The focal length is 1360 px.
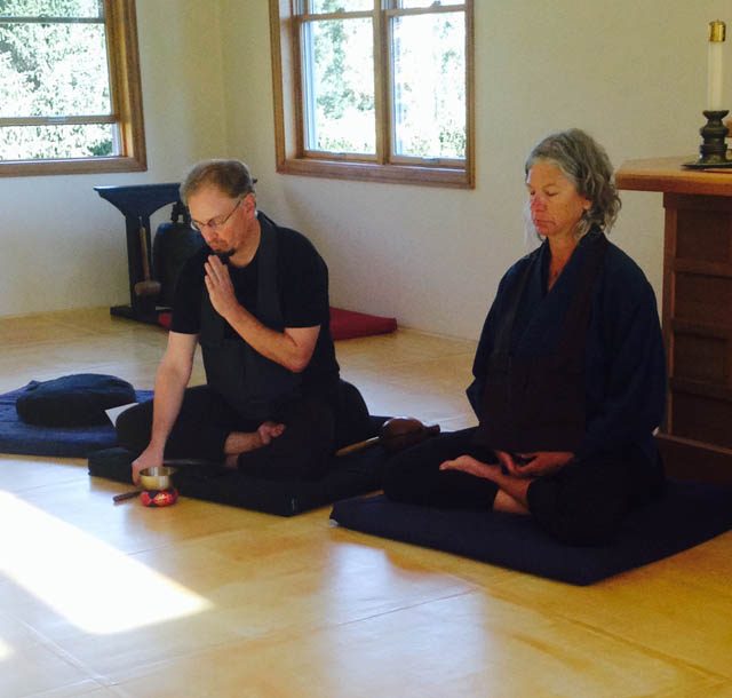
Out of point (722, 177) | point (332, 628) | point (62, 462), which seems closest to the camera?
point (332, 628)

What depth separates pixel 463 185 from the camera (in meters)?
6.05

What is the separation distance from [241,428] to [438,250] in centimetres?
262

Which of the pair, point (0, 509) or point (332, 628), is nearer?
point (332, 628)

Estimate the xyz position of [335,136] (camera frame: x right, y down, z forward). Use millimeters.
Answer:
(-156, -1091, 6996)

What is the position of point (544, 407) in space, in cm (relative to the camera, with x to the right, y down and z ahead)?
(42, 14, 322)

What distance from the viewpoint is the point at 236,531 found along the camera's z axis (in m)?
3.44

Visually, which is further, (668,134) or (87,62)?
(87,62)

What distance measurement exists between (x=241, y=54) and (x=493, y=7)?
2.09 m

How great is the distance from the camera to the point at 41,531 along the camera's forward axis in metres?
3.51

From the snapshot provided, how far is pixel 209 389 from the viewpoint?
3898 millimetres

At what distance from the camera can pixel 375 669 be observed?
2525 millimetres

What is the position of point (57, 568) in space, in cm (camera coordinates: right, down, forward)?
(-73, 52, 321)

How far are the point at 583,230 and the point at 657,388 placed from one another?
41 cm

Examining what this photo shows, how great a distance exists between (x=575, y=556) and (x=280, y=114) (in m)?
4.61

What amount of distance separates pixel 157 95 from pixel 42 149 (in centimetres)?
69

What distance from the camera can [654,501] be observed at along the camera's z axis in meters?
3.34

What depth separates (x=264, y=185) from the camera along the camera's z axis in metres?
7.42

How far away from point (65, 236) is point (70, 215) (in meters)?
0.11

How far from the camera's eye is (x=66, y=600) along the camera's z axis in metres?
2.99

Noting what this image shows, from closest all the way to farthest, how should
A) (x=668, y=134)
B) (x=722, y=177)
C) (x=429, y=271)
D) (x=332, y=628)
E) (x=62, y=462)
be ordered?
(x=332, y=628)
(x=722, y=177)
(x=62, y=462)
(x=668, y=134)
(x=429, y=271)

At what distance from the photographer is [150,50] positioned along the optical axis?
7379mm

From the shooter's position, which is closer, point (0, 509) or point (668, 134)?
point (0, 509)
